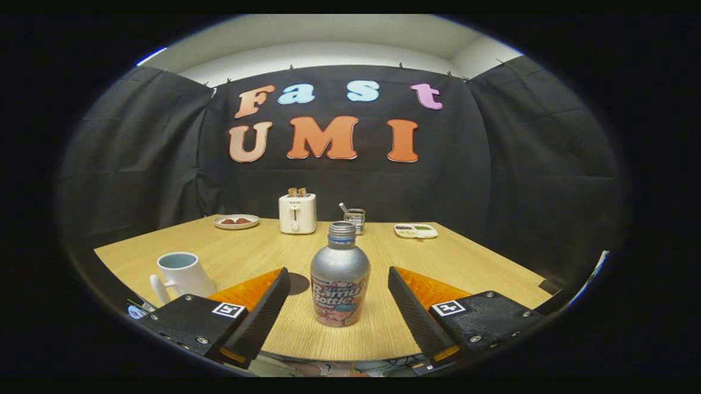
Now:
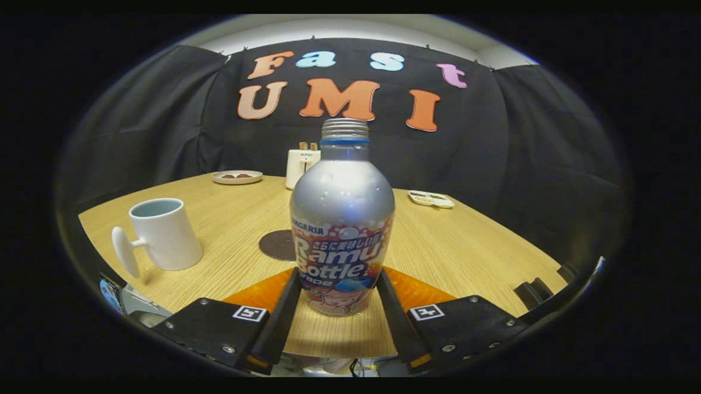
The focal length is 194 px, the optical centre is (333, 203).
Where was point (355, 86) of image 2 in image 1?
[335, 123]
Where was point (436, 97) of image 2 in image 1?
[414, 125]
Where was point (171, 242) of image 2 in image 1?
[191, 288]
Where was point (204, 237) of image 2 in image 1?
[216, 278]
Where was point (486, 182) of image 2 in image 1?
[472, 202]
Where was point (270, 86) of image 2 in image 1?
[257, 127]
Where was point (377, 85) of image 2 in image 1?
[355, 120]
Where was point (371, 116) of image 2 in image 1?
[353, 154]
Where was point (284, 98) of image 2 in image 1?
[270, 140]
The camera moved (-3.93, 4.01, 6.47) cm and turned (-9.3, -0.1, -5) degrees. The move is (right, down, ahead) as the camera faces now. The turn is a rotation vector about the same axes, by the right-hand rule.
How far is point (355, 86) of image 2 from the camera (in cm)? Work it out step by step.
Match in image 1: (335, 123)
Lens distortion: too large to triangulate
Estimated depth ≈ 71.2 cm
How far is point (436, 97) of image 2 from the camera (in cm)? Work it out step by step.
Match in image 1: (414, 125)
Lens distortion: too large to triangulate
Estimated depth ≈ 67.3 cm
